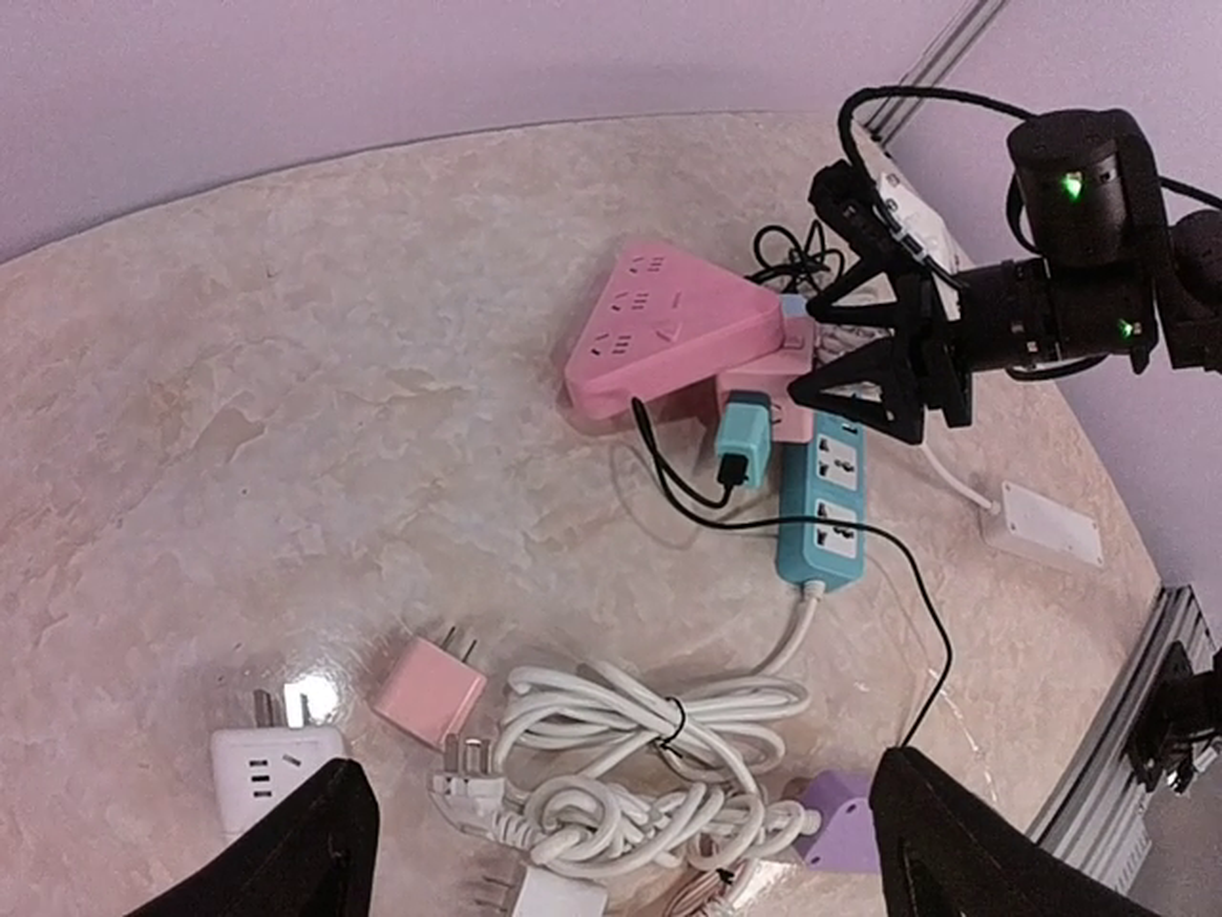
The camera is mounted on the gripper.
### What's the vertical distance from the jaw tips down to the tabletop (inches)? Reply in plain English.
To bring its tips level with the tabletop, the hand must descend 9.7 inches.

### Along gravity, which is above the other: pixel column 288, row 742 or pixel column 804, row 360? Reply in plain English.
The one that's higher is pixel column 804, row 360.

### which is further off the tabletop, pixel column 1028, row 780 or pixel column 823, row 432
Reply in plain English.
Of pixel column 1028, row 780 and pixel column 823, row 432, pixel column 823, row 432 is higher.

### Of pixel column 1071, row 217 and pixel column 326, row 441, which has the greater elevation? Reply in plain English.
Of pixel column 1071, row 217 and pixel column 326, row 441, pixel column 1071, row 217 is higher.

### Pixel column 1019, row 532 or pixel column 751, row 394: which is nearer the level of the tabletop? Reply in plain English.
Of pixel column 1019, row 532 and pixel column 751, row 394, pixel column 1019, row 532 is lower.

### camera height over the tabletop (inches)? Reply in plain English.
The camera is 13.6 inches above the tabletop.

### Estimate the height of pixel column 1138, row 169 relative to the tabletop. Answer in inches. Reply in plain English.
Measured up from the tabletop, pixel column 1138, row 169 is at 11.8 inches.

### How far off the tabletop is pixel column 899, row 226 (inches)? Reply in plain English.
Pixel column 899, row 226 is 7.8 inches above the tabletop.

